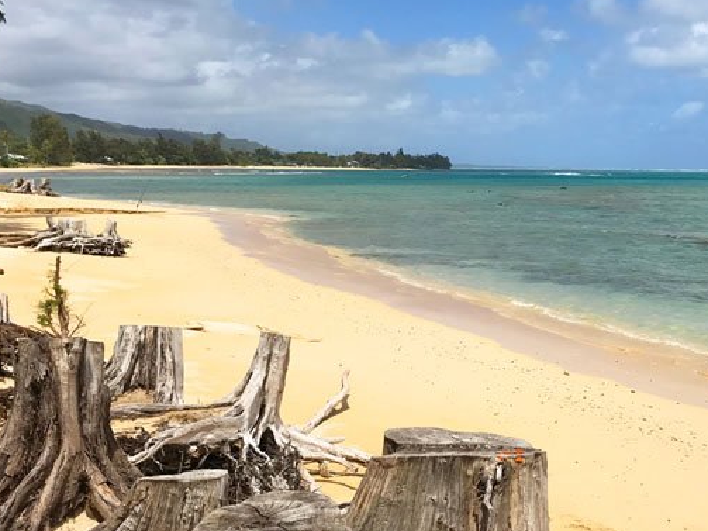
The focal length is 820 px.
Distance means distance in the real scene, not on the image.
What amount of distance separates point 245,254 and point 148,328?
1838 cm

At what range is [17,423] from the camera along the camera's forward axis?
5.17m

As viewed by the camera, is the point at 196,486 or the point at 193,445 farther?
the point at 193,445

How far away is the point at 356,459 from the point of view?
6.48m

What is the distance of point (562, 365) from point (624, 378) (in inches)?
37.7

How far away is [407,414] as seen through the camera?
850 centimetres

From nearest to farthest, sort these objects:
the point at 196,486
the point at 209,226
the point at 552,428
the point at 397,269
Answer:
the point at 196,486 → the point at 552,428 → the point at 397,269 → the point at 209,226

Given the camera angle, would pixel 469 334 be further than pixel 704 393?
Yes

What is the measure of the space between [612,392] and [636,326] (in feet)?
19.7

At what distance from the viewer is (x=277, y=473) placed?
5.58 meters

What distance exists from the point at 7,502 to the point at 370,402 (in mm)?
4575

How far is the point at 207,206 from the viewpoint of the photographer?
50.7m

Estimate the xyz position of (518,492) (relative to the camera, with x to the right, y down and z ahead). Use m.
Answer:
(0.60, 0.83, 2.91)

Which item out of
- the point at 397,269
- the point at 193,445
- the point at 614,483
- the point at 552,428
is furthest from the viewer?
the point at 397,269

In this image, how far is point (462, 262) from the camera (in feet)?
85.7

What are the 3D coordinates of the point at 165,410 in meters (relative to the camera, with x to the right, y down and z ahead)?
(-1.48, 1.15, 6.48)

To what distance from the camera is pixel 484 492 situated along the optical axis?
2.89 meters

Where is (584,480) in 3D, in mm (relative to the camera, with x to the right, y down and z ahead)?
(2016, 1880, 6927)

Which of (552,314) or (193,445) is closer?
(193,445)

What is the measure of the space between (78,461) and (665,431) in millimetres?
6108

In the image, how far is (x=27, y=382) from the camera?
5.16m

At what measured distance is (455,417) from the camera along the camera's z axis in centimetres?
859

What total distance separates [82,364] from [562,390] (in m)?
6.48
